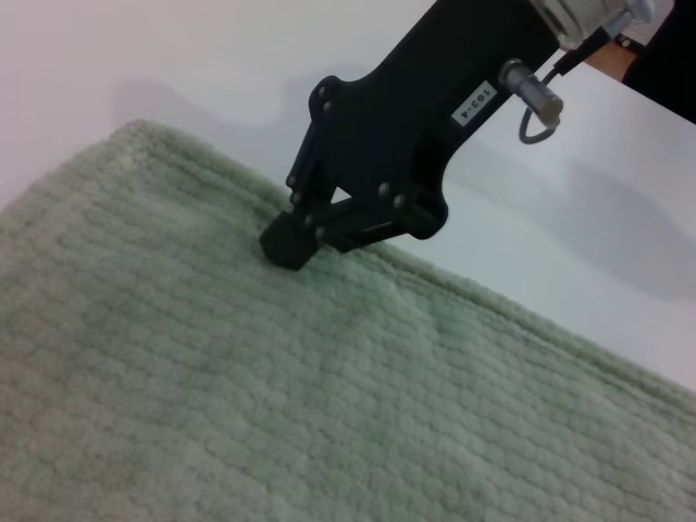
Give me the range from the camera to the point at (95, 140). 32.2 centimetres
If you measured straight from the point at (593, 454) to the cloth at (272, 413) with a ruler, what would you get? 13.8 centimetres
Let me know whether the cloth at (272, 413) is farther from the camera than 50 centimetres. no
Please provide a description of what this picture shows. A black robotic gripper is positioned at the edge of a pale green, textured cloth lying on a white surface.
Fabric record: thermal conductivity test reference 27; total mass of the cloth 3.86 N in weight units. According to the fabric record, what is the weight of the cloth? The recorded weight of the cloth is 3.86 N.
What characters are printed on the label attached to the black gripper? The label bears the characters "503-4".
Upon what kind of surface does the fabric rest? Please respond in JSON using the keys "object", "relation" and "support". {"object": "fabric", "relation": "on", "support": "white surface"}
